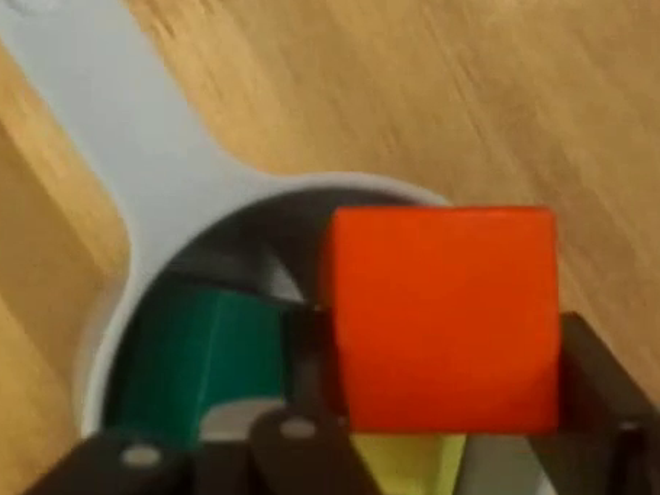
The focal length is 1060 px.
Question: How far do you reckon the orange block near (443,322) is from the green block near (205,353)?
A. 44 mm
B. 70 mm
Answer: A

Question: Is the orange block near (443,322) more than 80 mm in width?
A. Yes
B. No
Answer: B

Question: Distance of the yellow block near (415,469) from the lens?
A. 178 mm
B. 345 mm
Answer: A

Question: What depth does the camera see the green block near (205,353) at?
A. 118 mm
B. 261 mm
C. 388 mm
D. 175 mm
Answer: D

